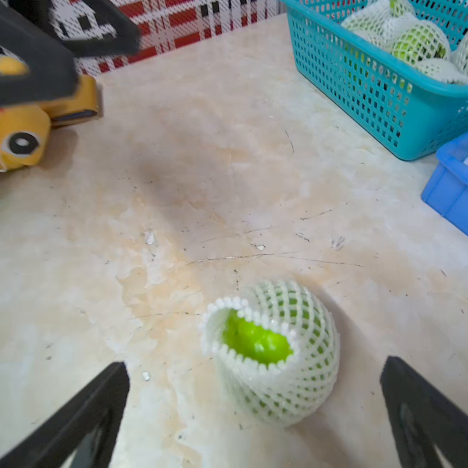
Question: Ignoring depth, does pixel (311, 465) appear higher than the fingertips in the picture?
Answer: No.

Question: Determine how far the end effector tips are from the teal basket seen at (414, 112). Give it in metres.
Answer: 0.295m.

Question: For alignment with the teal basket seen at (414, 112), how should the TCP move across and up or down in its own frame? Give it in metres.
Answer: Right by 0.169m and up by 0.068m.

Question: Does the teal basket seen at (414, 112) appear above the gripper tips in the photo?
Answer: Yes.

